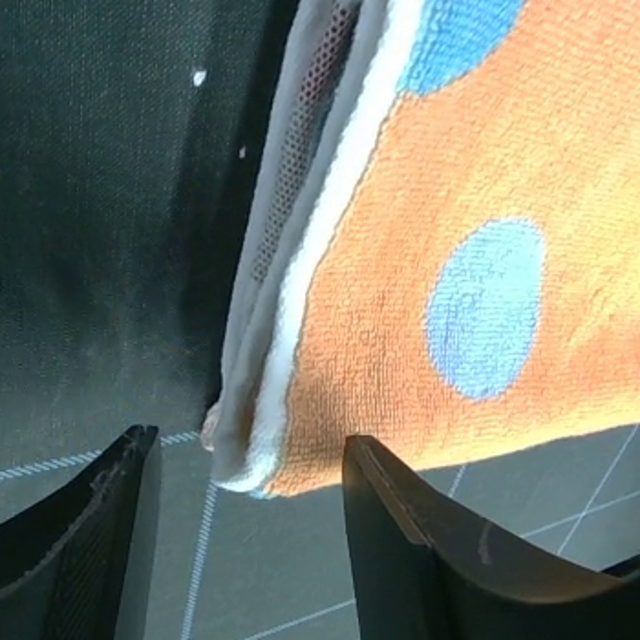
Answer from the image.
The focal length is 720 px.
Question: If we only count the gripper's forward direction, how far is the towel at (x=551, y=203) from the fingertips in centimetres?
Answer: 5.1 cm

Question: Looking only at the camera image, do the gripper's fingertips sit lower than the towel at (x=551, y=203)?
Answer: yes

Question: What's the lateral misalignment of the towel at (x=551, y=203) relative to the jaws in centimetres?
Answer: 6.9 cm to the right

